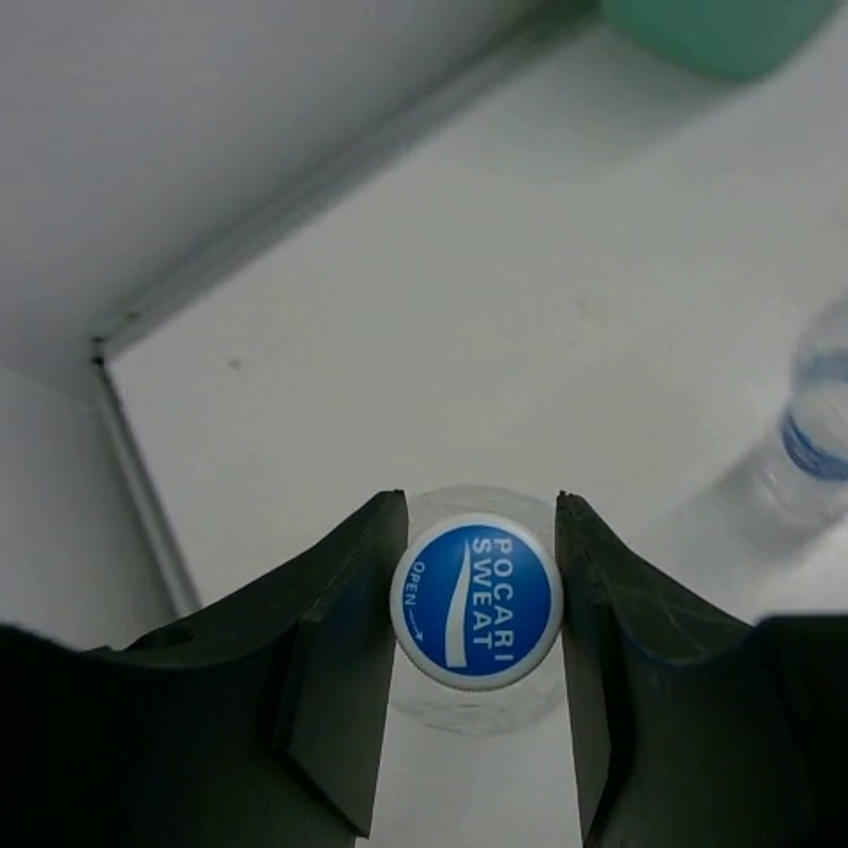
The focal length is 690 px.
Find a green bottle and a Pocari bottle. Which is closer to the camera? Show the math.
Green bottle: pixel (730, 39), depth ≈ 48.6 cm
Pocari bottle: pixel (477, 583), depth ≈ 11.5 cm
Compare the depths: 11.5 < 48.6
Closer: Pocari bottle
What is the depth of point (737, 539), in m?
0.438
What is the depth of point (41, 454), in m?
0.596
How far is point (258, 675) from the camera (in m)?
0.063
